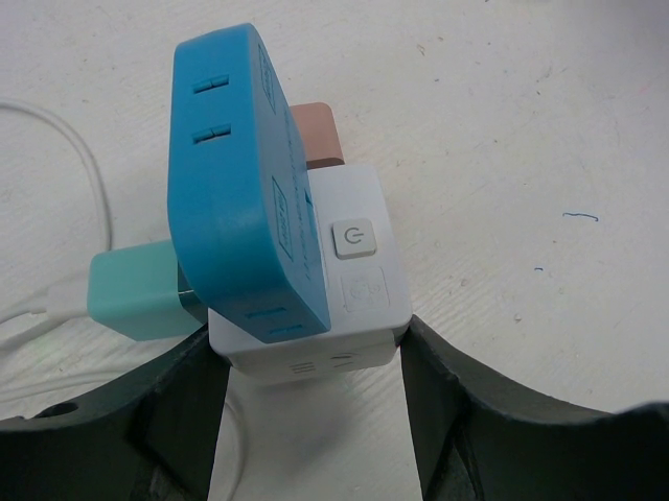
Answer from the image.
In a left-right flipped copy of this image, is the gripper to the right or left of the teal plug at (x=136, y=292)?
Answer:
left
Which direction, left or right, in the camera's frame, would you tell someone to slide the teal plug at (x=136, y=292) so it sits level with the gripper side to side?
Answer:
right
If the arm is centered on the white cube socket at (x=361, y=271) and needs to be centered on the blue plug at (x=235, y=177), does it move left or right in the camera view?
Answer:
left
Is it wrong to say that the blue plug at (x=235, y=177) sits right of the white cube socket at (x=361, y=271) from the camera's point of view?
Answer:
yes
